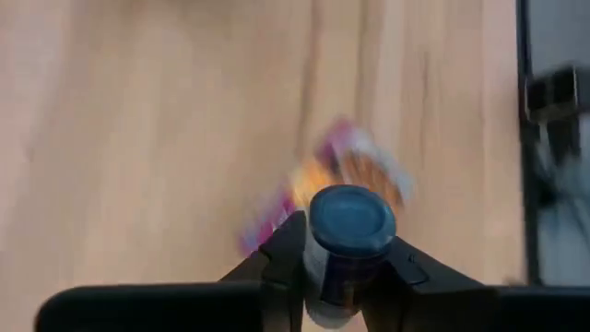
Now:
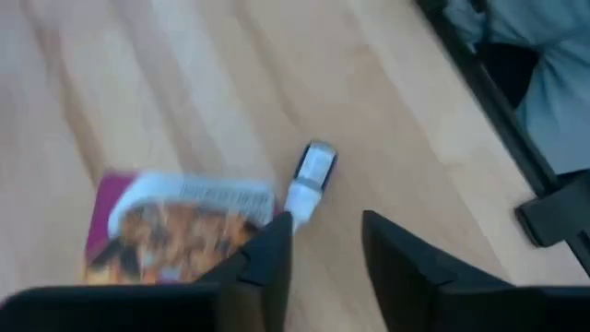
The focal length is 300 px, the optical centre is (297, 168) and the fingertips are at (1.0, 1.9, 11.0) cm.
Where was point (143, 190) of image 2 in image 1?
[357, 143]
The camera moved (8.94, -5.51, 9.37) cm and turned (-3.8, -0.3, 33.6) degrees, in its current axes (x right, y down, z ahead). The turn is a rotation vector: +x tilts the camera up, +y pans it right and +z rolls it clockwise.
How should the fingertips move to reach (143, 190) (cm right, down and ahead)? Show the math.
In image 1: (357, 143)
Lens distortion: small
With the camera's turn undone = (357, 143) rotated by (3.8, 0.3, -33.6) degrees = (329, 94)
Shift in x = 329 - 143 = 186 px
Pixels from centre = 329 - 297 = 32 px
Depth = (focal length * move right - pixels from centre * move ahead) / shift = (300 * 8.94 - 32 * 9.37) / 186 = (2682 - 299.84) / 186 = 2382.16 / 186 = 12.8 cm
Right of the camera = (x - centre x) * depth / focal length = (143 - 297) * 12.8 / 300 = -6.6 cm
Down from the camera = (y - centre y) * depth / focal length = (190 - 168) * 12.8 / 300 = 0.9 cm
From the fingertips = (right, down, depth) - fingertips = (-6.6, 0.9, 12.8) - (1.0, 1.9, 11.0) = (-7.6, -1.0, 1.8) cm
Would the fingertips close on that exact spot? no
